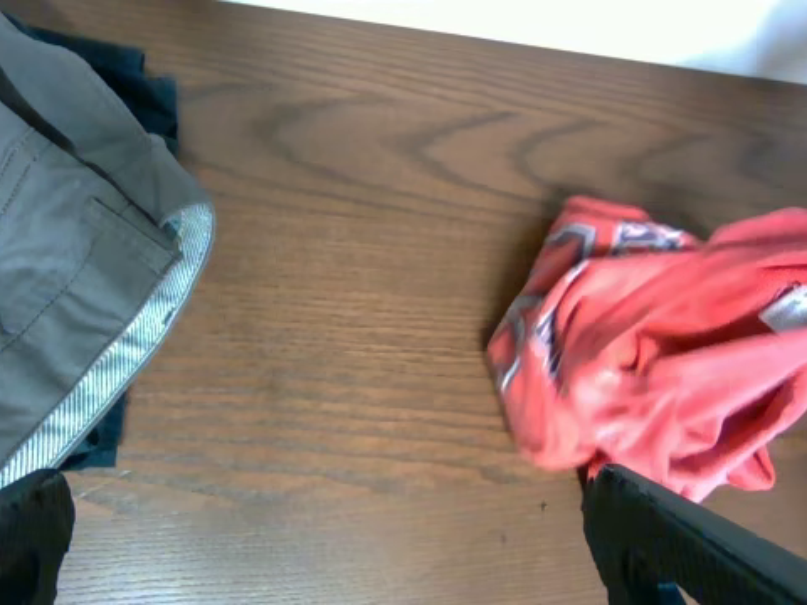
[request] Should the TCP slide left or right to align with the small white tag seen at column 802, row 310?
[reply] right
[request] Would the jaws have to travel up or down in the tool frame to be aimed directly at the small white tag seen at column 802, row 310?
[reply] down
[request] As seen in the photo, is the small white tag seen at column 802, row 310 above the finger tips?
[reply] yes
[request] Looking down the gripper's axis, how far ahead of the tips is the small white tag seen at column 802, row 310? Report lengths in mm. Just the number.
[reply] 213
